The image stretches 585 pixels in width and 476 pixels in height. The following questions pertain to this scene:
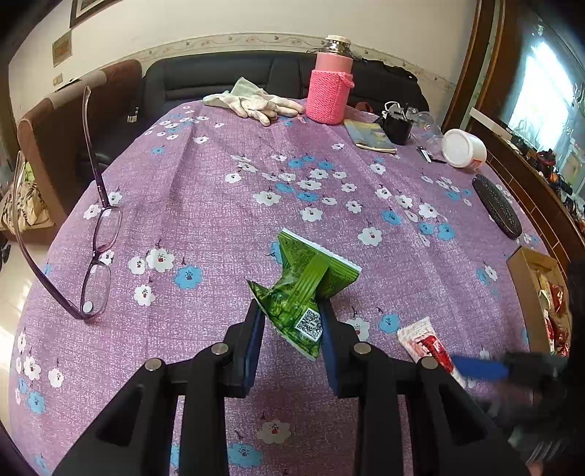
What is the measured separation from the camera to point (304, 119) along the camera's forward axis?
0.386 m

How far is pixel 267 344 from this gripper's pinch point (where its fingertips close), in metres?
0.038

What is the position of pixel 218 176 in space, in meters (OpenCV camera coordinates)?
(-0.083, -0.081, 0.242)

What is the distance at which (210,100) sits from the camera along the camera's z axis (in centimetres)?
38.7

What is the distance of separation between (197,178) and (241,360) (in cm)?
22.1

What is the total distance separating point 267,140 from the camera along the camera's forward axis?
322 mm

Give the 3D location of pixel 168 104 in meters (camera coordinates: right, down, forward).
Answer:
(-0.730, -0.844, 0.993)

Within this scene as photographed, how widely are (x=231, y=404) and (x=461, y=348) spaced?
0.640ft

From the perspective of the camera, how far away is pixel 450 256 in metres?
0.206

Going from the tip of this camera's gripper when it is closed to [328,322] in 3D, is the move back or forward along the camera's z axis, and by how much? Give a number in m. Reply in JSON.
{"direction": "back", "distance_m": 0.037}

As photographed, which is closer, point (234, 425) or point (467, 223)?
point (234, 425)

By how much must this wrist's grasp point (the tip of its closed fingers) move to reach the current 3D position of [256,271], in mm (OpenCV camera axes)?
(-27, -15, 47)

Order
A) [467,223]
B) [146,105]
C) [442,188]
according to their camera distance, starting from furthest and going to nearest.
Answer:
[146,105] → [442,188] → [467,223]

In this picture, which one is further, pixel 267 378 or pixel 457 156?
pixel 457 156

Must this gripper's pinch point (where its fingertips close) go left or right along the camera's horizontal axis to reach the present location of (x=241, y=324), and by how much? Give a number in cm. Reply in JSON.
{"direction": "left", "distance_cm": 2.3}

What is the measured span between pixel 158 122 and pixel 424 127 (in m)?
0.554

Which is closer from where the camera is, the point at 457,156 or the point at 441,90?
the point at 457,156

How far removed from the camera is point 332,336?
0.085 m

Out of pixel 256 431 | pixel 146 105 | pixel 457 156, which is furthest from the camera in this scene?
pixel 146 105

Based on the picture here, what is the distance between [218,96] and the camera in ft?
1.219

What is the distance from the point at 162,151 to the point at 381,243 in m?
0.315

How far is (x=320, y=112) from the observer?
37.3cm

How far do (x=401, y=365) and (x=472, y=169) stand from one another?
534mm

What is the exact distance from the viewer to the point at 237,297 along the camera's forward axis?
16.2 cm

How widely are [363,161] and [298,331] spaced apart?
274 millimetres

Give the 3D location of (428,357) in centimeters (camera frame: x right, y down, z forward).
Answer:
(5.2, 4.2, 6.5)

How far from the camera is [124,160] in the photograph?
0.253 meters
